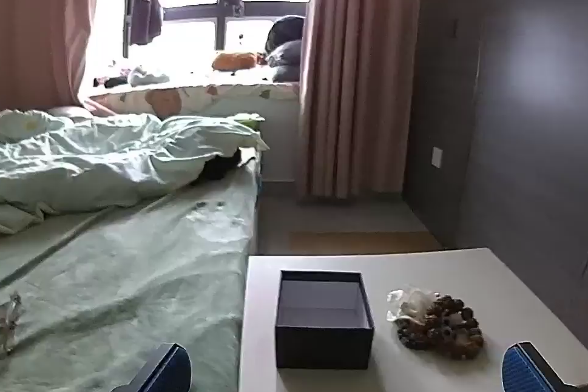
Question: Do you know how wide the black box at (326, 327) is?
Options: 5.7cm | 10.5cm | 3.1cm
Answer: 10.5cm

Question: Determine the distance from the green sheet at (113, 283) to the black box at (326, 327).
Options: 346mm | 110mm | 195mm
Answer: 346mm

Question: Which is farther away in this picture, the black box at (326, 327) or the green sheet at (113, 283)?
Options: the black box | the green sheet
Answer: the green sheet

